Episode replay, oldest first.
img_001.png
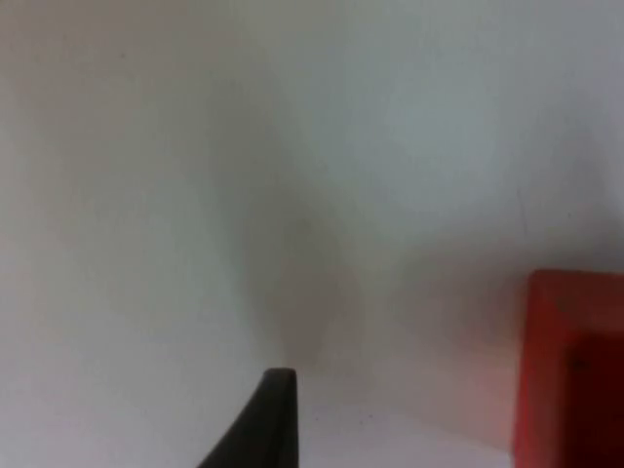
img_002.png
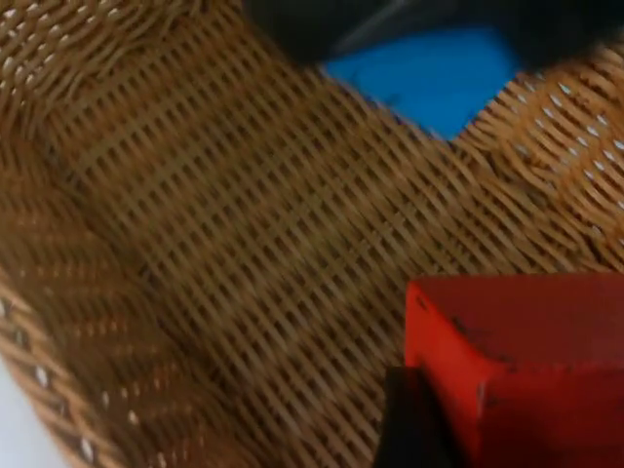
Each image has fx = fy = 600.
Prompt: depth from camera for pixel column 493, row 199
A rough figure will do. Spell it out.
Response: Twenty-two centimetres

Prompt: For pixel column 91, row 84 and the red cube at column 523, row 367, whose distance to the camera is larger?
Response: Pixel column 91, row 84

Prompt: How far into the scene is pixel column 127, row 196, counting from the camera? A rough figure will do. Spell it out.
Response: Twenty-four centimetres

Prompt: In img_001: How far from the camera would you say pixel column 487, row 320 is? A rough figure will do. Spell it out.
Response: Fifteen centimetres

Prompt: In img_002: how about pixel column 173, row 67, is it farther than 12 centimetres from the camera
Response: Yep

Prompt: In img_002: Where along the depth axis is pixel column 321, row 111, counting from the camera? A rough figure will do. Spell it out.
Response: Twenty-four centimetres

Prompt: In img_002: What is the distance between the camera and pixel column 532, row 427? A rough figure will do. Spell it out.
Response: Eight centimetres

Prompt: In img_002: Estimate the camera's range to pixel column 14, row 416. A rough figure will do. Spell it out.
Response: Twenty-two centimetres

